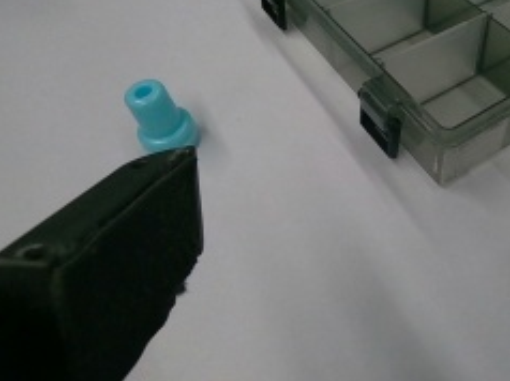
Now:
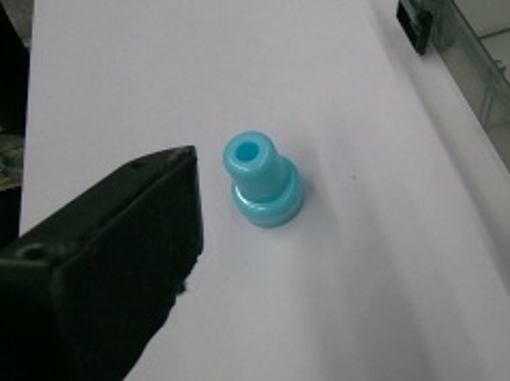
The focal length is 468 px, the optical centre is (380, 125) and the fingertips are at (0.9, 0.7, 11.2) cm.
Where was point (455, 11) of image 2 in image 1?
out of view
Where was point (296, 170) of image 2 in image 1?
[190, 116]
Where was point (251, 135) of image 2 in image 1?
[146, 82]
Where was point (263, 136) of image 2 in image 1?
[156, 81]
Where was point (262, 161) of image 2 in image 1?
[155, 96]
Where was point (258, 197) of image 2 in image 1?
[157, 134]
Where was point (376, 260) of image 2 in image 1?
[260, 168]
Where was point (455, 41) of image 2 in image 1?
[308, 15]
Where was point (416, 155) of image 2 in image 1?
[286, 96]
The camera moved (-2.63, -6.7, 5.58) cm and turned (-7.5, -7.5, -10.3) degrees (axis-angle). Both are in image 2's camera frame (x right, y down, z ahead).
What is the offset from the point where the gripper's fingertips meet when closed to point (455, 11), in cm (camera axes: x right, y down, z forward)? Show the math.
Match in image 1: out of view, so can't triangulate
Depth ≈ 18.4 cm
Right of the camera = (x − centre x) × depth / focal length = (455 − 380) × 18.4 / 468 = 2.9 cm
Down from the camera = (y − centre y) × depth / focal length = (11 − 125) × 18.4 / 468 = -4.5 cm
Offset = (right, down, depth) − fingertips = (2.9, -4.5, 18.4) − (0.9, 0.7, 11.2) = (2.0, -5.2, 7.2) cm
Is that point where the fingertips would close? no
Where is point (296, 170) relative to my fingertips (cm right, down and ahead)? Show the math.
Match in image 1: (190, 116)
Lens distortion: small
Corrected for the turn = (190, 116) rotated by (7.5, 7.5, 10.3) degrees = (265, 28)
Shift in y = 28 − 170 = -142 px
Pixels from centre = 28 − 125 = -97 px
Depth = (focal length × move down − pixels from centre × move ahead) / shift = (468 × (-6.7) − (-97) × 5.58) / (-142) = (-3135.6 − (-541.26)) / (-142) = -2594.34 / (-142) = 18.3 cm
Right of the camera = (x − centre x) × depth / focal length = (296 − 380) × 18.3 / 468 = -3.3 cm
Down from the camera = (y − centre y) × depth / focal length = (170 − 125) × 18.3 / 468 = 1.8 cm
Offset = (right, down, depth) − fingertips = (-3.3, 1.8, 18.3) − (0.9, 0.7, 11.2) = (-4.2, 1.1, 7.1) cm
Is that point where the fingertips would close? no
